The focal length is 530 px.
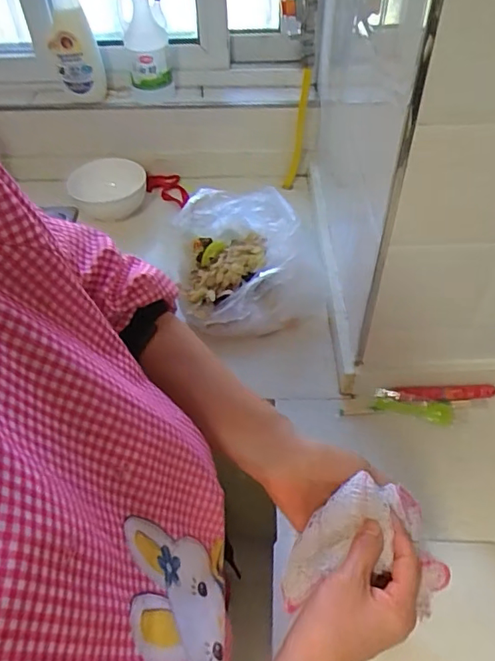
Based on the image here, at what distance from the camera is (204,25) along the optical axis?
1.08 m

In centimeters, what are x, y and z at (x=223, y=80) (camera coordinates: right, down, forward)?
(-5.4, -55.2, 115.6)

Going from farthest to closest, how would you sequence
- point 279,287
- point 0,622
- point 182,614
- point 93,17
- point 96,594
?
point 93,17, point 279,287, point 182,614, point 96,594, point 0,622

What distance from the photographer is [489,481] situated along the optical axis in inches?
28.10

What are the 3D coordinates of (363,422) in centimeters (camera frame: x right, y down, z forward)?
(17.0, 13.4, 78.3)

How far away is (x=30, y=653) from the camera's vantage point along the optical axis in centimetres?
21.2

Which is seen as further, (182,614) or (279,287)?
(279,287)

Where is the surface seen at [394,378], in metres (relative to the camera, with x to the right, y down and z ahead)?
(0.218, 0.071, 0.790)

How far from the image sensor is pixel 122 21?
1.08 meters

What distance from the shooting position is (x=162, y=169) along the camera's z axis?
1211 millimetres

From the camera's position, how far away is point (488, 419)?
77.5 centimetres

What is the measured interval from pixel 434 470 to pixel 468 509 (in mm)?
63

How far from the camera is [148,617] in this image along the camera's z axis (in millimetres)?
297

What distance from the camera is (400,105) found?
42.41 inches

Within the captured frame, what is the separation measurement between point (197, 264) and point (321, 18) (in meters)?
0.52

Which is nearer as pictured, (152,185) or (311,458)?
(311,458)

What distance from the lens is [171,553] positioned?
0.35m

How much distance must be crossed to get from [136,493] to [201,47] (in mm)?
1055

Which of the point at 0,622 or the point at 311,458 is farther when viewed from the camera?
the point at 311,458

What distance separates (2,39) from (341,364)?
3.609 ft

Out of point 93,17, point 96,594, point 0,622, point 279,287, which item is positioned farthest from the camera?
point 93,17

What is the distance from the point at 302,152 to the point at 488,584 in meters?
0.88

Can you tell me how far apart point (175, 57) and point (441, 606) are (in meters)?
1.12
